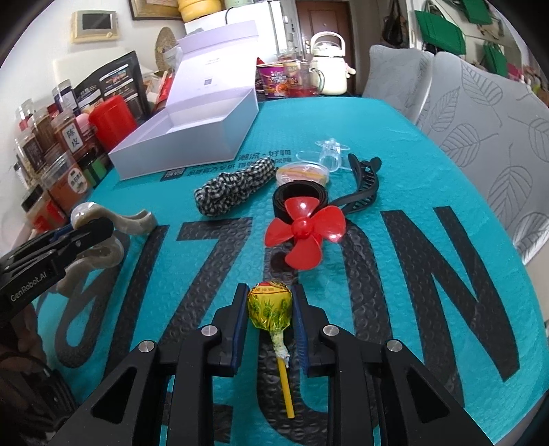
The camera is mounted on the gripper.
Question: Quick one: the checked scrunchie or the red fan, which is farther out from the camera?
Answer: The checked scrunchie.

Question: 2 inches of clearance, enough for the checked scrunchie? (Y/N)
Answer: Y.

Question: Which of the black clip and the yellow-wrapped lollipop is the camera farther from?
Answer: The black clip.

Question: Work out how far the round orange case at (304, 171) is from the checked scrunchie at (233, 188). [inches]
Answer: Approx. 2.8 inches.

